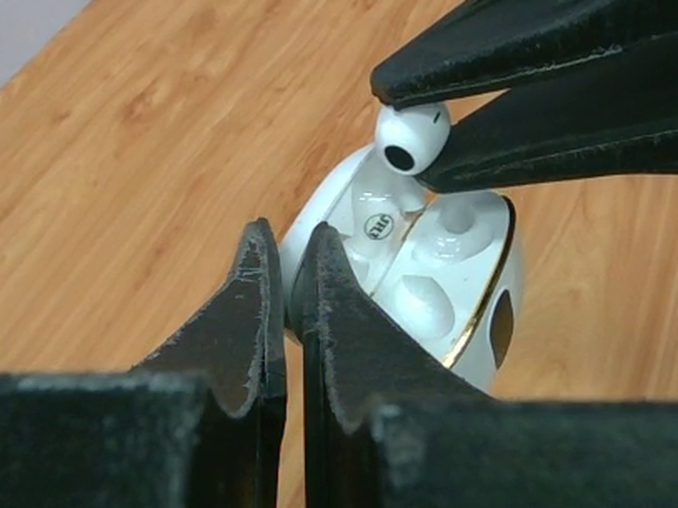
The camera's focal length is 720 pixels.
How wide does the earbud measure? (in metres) roughly 0.014 meters
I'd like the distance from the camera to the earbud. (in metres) That's 0.143 meters.
